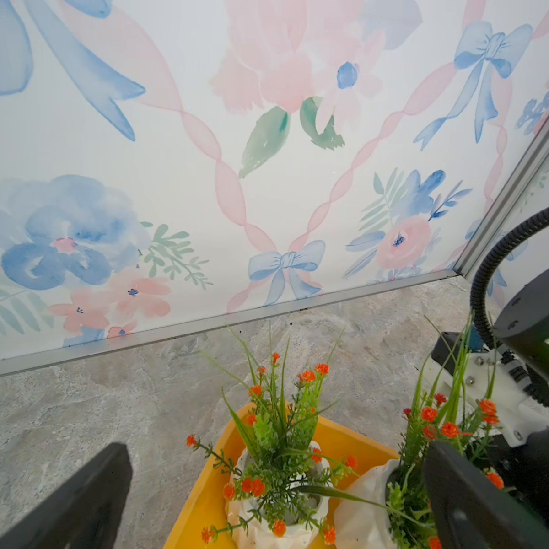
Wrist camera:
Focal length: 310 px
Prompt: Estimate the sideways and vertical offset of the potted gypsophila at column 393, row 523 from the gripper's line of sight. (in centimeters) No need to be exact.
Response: right: 7; down: 14

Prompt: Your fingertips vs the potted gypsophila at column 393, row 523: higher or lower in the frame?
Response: higher

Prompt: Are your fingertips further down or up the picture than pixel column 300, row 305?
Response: down

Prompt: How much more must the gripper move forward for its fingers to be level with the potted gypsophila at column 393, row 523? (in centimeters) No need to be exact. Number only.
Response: 5

